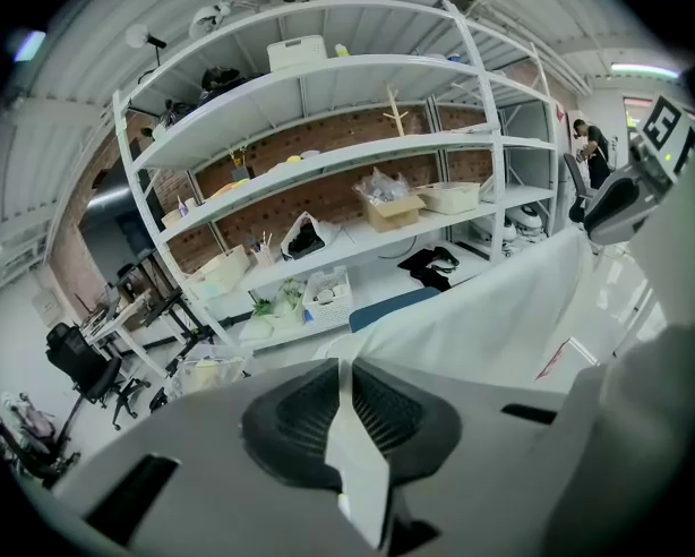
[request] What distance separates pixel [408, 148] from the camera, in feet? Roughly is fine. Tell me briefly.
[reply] The depth of pixel [408, 148] is 2 ft.
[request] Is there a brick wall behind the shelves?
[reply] Yes, there is.
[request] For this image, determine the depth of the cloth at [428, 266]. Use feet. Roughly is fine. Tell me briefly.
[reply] The range from the camera to the cloth at [428, 266] is 4 ft.
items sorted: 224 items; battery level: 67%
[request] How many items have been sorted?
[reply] 224 items have been sorted.
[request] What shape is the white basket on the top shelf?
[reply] Roughly rectangular
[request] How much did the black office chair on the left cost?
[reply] The photo can't tell me what the chair cost.
